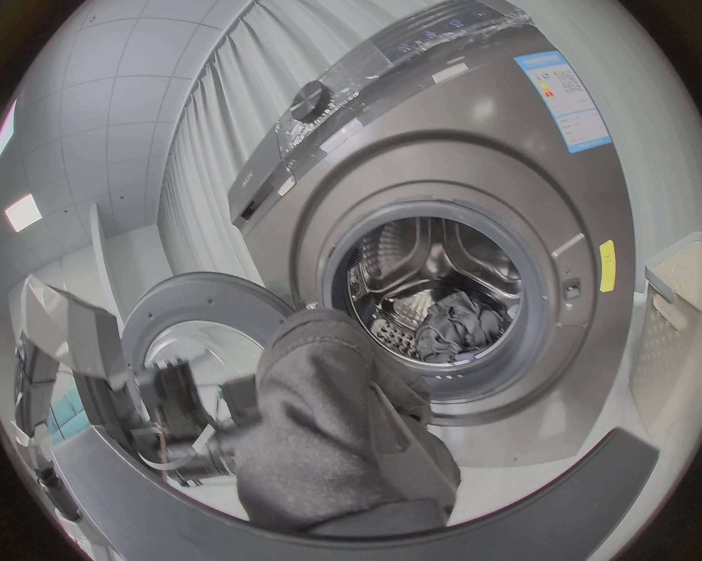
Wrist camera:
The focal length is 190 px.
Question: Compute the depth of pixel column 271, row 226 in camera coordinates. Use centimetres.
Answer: 31.5 cm

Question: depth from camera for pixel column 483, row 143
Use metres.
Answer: 0.134 m

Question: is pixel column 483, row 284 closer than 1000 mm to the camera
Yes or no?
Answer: yes

